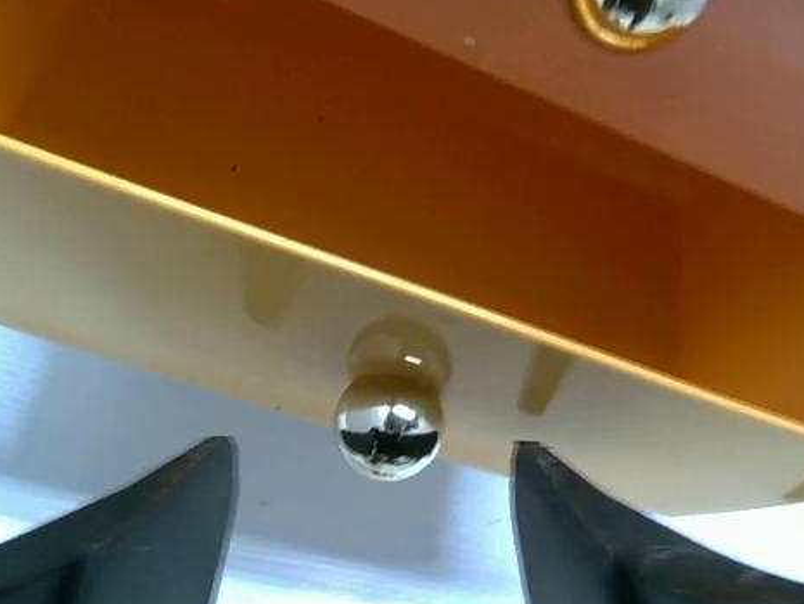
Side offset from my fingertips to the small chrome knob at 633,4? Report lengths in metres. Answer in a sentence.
Measured sideways from the fingers, the position of the small chrome knob at 633,4 is 0.039 metres to the right.
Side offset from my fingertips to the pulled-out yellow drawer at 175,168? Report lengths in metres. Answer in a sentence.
Measured sideways from the fingers, the position of the pulled-out yellow drawer at 175,168 is 0.055 metres to the left.
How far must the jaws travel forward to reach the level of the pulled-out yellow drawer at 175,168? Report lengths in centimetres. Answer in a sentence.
The gripper's remaining advance to be level with the pulled-out yellow drawer at 175,168 is 7.8 centimetres.
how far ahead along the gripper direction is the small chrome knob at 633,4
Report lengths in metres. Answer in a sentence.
Along where the gripper points, the separation between its tips and the small chrome knob at 633,4 is 0.019 metres.
